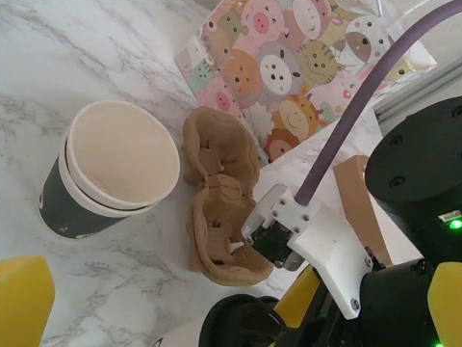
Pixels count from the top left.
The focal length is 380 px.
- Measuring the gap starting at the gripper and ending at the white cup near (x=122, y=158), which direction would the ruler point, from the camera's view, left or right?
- Left.
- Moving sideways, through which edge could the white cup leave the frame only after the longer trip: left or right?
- Right.
